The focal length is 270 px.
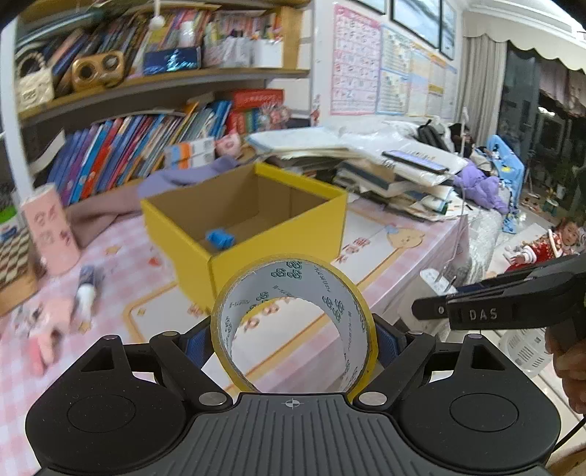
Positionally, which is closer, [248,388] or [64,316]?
[248,388]

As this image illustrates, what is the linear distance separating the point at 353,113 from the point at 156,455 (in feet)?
5.873

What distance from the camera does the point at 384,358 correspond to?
0.105m

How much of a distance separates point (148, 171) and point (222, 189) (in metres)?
0.385

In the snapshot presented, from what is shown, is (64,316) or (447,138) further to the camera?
(447,138)

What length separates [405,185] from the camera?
59.8 cm

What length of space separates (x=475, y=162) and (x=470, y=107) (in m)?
1.250

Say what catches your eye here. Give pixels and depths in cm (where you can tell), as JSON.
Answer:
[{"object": "yellow tape roll", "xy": [361, 304]}, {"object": "pink cup", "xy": [49, 231]}, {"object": "chessboard box", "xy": [13, 264]}, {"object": "white-tipped tube", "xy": [86, 289], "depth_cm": 32.8}, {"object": "pink toy", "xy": [55, 326]}, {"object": "open yellow box", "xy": [278, 242], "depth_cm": 31.9}]

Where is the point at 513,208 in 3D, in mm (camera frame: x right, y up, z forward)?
(2462, 501, 2304)

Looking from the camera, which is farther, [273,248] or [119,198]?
[119,198]

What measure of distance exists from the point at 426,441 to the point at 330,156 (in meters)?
0.736

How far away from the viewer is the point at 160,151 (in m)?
0.695

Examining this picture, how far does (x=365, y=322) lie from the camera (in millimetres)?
119

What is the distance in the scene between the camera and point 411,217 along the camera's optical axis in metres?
0.604

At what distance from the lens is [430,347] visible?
82 millimetres

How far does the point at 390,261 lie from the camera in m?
0.462

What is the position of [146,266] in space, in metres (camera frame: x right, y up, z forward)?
(-0.258, -0.023, 0.429)

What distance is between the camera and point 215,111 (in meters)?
0.771
